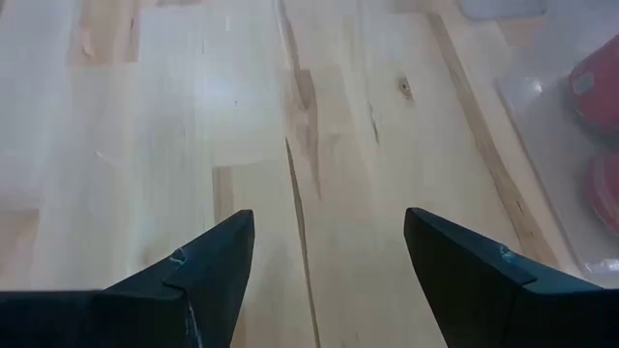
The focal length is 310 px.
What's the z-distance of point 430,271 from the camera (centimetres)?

I'd estimate 9.6 cm.

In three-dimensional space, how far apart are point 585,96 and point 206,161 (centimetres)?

Straight line: 24.5 cm.

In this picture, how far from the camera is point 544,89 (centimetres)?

It's 22.3 cm away.

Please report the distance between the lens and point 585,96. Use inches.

8.0 in or so.

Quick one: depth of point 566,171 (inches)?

I'd estimate 7.7 in.

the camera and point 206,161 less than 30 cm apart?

Yes.

